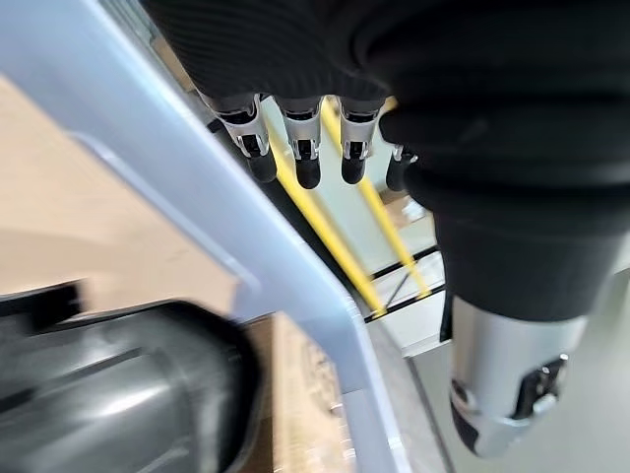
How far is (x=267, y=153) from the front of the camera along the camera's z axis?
173mm

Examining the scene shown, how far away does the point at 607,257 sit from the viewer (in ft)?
0.173

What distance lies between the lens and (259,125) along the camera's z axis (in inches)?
5.98

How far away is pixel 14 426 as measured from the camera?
0.142m

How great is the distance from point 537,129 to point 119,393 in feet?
0.735

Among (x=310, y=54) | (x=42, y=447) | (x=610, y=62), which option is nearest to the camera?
(x=610, y=62)

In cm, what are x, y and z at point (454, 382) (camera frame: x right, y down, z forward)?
(3.5, 3.4, 8.2)

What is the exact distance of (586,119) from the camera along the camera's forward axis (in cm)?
4.3

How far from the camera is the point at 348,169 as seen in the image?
18.8cm

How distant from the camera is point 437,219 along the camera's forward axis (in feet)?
0.209

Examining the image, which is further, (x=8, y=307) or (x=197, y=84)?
(x=8, y=307)

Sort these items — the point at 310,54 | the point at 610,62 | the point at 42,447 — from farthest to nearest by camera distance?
the point at 42,447 > the point at 310,54 > the point at 610,62

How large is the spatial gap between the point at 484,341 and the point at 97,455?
19.7 centimetres

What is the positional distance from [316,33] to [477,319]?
0.229 ft

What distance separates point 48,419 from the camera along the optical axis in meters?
0.153

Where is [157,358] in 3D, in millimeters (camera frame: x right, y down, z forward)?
(-110, 70, 208)

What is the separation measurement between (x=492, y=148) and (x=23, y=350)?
0.229 meters

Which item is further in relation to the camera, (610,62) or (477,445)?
(477,445)

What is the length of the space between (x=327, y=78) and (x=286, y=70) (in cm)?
1.0

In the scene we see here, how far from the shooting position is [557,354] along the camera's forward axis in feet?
0.212

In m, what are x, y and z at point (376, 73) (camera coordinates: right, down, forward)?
(0.010, -0.034, 0.059)

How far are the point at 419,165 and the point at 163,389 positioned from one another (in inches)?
8.29

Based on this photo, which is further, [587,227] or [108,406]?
[108,406]
